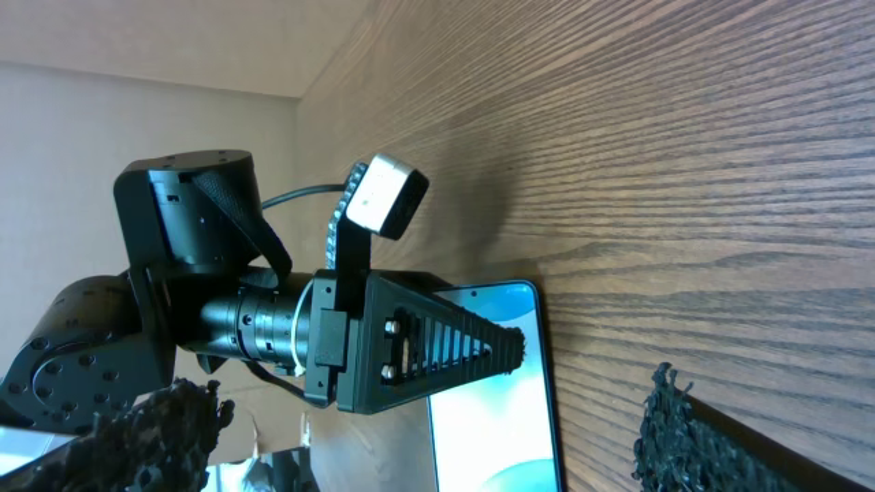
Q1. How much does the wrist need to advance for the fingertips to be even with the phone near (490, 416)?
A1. Still 15.5 cm.

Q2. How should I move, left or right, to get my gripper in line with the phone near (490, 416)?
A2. Right, judging by the image.

